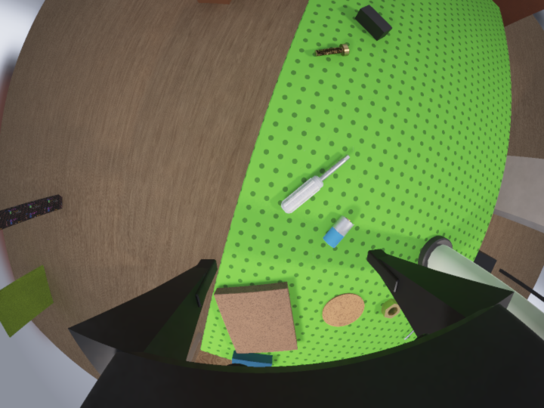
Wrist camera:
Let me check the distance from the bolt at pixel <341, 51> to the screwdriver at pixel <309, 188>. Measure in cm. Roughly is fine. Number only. 24
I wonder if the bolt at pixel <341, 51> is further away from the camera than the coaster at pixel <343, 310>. no
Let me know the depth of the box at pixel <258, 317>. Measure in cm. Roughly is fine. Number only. 37
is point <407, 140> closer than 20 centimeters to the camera no
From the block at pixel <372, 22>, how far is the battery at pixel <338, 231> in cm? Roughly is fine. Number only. 37
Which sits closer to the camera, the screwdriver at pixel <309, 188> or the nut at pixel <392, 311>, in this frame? screwdriver
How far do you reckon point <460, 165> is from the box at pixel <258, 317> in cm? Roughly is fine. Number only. 51
